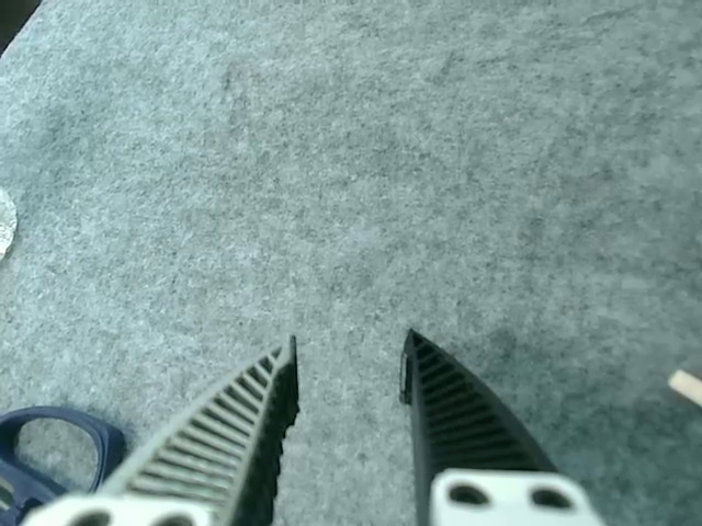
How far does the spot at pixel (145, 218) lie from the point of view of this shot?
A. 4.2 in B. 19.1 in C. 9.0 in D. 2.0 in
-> C.
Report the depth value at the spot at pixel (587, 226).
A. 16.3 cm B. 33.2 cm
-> A.
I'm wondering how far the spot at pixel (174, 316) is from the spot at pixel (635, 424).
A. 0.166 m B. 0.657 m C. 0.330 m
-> A.
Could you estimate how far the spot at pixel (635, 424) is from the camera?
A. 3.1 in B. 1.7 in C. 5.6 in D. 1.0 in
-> C.
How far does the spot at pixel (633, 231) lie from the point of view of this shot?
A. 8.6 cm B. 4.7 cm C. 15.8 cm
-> C.
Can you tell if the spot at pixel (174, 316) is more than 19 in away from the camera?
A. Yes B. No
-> B.
